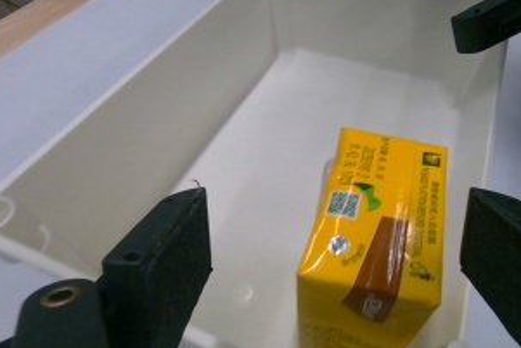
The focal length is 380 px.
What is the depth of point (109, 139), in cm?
20.1
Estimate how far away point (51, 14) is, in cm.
42.8
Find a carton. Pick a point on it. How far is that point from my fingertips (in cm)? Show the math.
Where the fingertips would meet: at (328, 215), depth ≈ 11.4 cm
Carton: at (374, 250), depth ≈ 11.4 cm
Ahead = object depth - fingertip depth = 11.4 - 11.4 = 0.0 cm
Right of the fingertips ≈ 1.4 cm
Down from the fingertips ≈ 1.1 cm
Total distance = √(ahead² + right² + down²) = √(0.0² + 1.4² + 1.1²) = 1.8 cm
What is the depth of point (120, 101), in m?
0.202
